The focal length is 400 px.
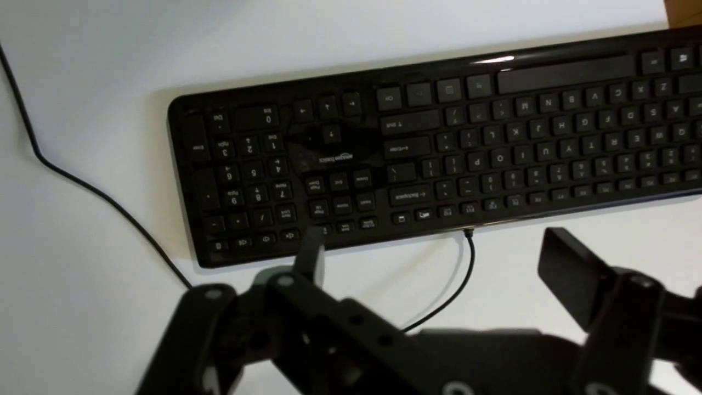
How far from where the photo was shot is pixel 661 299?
4.21 inches

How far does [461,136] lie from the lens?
32.1 cm

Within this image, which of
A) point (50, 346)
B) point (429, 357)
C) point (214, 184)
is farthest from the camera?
point (50, 346)

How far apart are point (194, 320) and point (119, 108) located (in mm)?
282

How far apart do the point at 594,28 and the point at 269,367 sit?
0.403 m

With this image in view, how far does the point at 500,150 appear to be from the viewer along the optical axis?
1.063 ft

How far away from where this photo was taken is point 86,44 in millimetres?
305

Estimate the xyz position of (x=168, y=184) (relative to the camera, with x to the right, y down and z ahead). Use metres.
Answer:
(-0.152, -0.012, 0.331)

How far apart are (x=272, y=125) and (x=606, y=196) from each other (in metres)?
0.282

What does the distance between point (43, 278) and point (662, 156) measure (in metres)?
0.528

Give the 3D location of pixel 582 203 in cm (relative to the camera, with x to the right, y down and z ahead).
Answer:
(19.2, 0.4, 33.8)

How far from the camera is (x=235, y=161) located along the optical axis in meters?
0.315

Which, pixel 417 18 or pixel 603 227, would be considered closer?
pixel 417 18

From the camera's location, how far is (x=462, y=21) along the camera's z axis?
1.048 ft

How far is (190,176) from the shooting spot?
31.4 cm

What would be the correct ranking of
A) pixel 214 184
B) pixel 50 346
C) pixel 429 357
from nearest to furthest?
1. pixel 429 357
2. pixel 214 184
3. pixel 50 346

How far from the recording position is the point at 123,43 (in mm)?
307

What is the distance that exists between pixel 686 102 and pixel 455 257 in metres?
0.226

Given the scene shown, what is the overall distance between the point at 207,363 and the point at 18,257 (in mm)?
355

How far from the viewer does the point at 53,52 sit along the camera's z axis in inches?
12.00

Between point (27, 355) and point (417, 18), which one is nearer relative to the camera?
point (417, 18)

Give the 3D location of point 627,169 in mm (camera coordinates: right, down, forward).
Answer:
(225, -24, 332)

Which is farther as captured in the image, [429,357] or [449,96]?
[449,96]
